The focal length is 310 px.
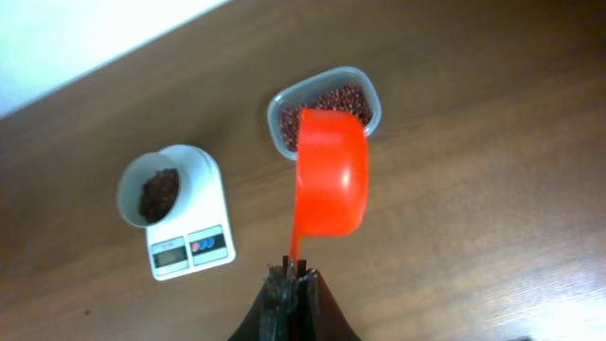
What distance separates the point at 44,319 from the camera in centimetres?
58.0

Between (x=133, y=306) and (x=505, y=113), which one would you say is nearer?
(x=505, y=113)

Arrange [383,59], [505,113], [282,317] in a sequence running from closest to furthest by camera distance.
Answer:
[282,317] → [505,113] → [383,59]

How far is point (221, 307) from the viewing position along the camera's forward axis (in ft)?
1.62

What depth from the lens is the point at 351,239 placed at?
1.528ft

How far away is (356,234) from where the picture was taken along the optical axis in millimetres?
465

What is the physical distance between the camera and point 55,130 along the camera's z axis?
701mm

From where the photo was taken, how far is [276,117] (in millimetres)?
471

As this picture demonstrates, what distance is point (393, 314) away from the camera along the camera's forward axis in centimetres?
42.5

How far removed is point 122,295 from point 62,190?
0.28 m

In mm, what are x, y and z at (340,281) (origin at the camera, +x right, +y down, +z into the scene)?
(59, 166, 455)

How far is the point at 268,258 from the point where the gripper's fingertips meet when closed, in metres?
0.41

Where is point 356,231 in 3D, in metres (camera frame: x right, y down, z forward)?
(0.085, 0.093, 0.466)

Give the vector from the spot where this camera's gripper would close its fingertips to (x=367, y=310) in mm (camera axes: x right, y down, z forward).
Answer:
(96, 165, 341)

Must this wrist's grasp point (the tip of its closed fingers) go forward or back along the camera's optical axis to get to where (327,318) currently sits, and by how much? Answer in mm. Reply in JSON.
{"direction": "back", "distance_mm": 32}

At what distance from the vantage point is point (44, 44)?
2.069 ft

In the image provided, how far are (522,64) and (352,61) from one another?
258mm

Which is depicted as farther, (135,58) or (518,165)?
(135,58)

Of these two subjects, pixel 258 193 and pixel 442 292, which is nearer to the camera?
pixel 442 292

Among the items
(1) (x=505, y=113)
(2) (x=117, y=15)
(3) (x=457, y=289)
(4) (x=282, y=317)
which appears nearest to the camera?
(4) (x=282, y=317)

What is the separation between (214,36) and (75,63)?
33.8cm

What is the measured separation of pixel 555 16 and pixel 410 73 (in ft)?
0.74

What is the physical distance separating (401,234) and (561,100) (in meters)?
0.30

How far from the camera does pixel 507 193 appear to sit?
424 mm

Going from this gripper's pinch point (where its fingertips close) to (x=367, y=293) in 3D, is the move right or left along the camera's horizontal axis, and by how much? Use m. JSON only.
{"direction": "right", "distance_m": 0.097}

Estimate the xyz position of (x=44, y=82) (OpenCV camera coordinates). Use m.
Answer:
(-0.604, -0.205, 0.717)

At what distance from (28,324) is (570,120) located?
0.98 m
